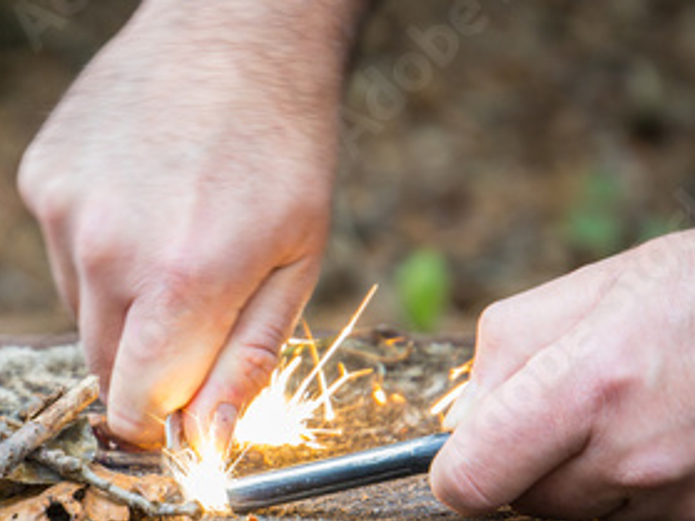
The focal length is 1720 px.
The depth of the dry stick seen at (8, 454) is 21.8 inches.
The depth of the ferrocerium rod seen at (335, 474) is 21.3 inches.
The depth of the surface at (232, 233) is 21.8 inches.
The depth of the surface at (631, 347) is 20.3 inches.
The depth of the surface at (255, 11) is 24.5 inches.
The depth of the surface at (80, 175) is 22.4 inches.
